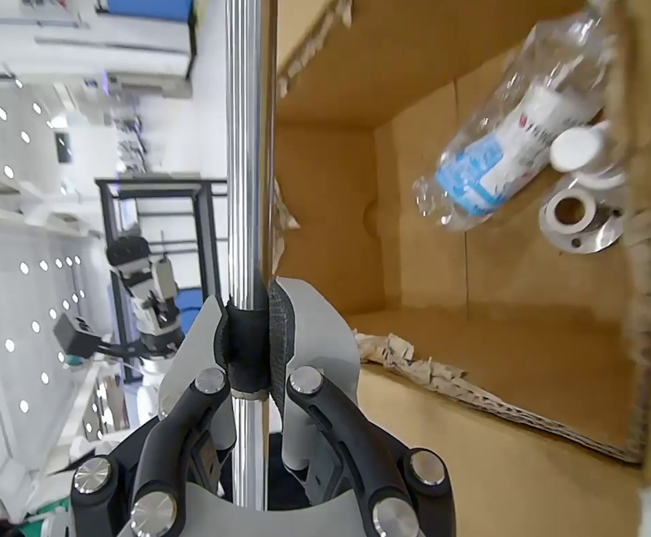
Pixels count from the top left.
1. Is the point at (458, 277) out past 6in from the camera? (yes/no)
Yes.
2. Say whether the point at (458, 164) sits closer to the lens than the point at (281, 211) does. (yes/no)
Yes.
3. How far away from the viewer does the point at (307, 14) sit (inches)? A rough figure will do.
Measured from the camera, the point at (307, 14) is 9in away.
4. The point at (433, 290) closer than 7in to the lens? (yes/no)
No.
5. Checking: how far is the point at (312, 89) from my camera right now (inches)? A rough figure will do.
In camera coordinates, the point at (312, 89) has a depth of 12in.
